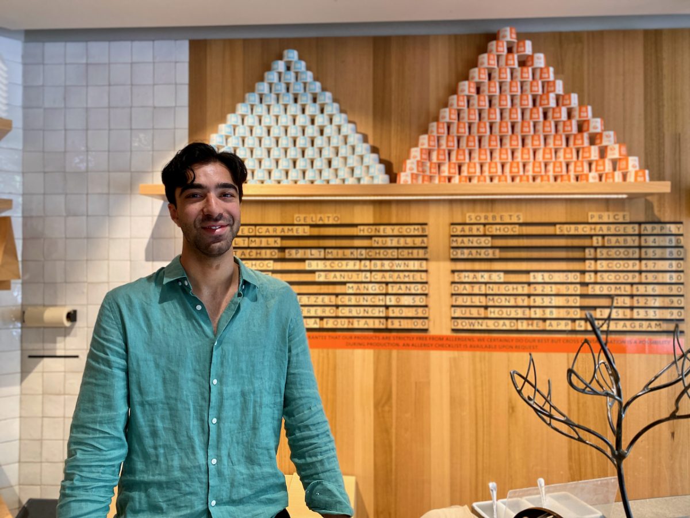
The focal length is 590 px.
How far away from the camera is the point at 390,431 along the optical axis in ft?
10.8

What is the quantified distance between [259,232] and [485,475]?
1.83 metres

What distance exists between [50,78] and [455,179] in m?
2.41

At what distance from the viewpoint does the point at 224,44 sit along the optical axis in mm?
3400

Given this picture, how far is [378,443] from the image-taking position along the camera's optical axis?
3289mm

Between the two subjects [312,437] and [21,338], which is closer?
[312,437]

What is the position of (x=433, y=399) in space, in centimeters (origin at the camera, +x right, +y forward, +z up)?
(49, 327, -77)

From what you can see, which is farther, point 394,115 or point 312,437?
point 394,115

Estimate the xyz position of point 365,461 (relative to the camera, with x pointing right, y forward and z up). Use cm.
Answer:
(12, 329, -112)

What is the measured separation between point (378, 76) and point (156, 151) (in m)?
1.34

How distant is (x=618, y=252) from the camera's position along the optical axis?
3.20 m

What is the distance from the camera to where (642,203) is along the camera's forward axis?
3.20 m

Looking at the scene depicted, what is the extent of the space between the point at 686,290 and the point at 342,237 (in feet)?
6.15

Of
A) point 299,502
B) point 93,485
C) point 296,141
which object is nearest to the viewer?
point 93,485

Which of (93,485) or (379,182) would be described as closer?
(93,485)

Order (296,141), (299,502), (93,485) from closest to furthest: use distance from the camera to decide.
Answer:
(93,485) < (299,502) < (296,141)

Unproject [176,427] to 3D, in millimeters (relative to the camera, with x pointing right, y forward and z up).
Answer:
(-440, 1546, -441)

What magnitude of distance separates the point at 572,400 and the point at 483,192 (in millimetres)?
1230

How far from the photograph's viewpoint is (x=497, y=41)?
10.4ft

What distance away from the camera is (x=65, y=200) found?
11.3 ft

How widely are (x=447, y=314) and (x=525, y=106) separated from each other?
1.19 meters

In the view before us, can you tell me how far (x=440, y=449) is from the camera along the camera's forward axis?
10.7 feet

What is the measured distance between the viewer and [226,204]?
5.33ft
